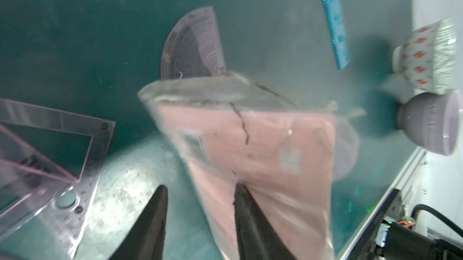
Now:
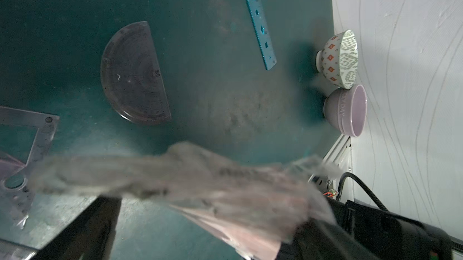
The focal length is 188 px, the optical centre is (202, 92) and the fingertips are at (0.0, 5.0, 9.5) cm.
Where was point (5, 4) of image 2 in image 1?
out of view
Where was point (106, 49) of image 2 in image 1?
[168, 41]
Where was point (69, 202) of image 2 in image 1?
[124, 227]
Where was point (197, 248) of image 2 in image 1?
out of view
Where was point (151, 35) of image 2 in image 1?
[217, 24]
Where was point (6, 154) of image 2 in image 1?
[58, 167]
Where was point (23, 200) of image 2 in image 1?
[75, 223]
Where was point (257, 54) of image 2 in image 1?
[329, 49]
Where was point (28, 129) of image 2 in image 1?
[81, 137]
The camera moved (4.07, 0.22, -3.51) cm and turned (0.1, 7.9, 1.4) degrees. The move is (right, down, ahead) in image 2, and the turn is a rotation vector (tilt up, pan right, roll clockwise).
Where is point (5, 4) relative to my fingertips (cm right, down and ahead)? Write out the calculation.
In image 1: out of view, so can't triangulate
Estimated depth ≈ 12.7 cm
Right of the camera ≈ -13.5 cm
Down from the camera ≈ -5.7 cm
From the fingertips = (right, down, depth) - fingertips = (-13.5, -5.7, 12.7) - (0.0, 5.0, 9.5) = (-13.5, -10.7, 3.2) cm
Would closing now pinch that exact spot? no
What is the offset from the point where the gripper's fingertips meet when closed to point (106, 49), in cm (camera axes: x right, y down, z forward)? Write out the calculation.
In image 1: (168, 41)
Lens distortion: small
Corrected for the turn = (168, 41) rotated by (-0.1, -7.9, -1.4) degrees = (139, 41)
Disparity in x = 139 - 106 = 33 px
Pixels from centre = 139 - 202 = -63 px
Depth = (focal length × move right - pixels from centre × move ahead) / disparity = (188 × 4.07 - (-63) × (-3.51)) / 33 = (765.16 - 221.13) / 33 = 544.03 / 33 = 16.5 cm
Right of the camera ≈ -8.5 cm
Down from the camera ≈ -3.6 cm
From the fingertips = (right, down, depth) - fingertips = (-8.5, -3.6, 16.5) - (0.0, 5.0, 9.5) = (-8.5, -8.6, 7.0) cm
Would closing now pinch that exact spot? no
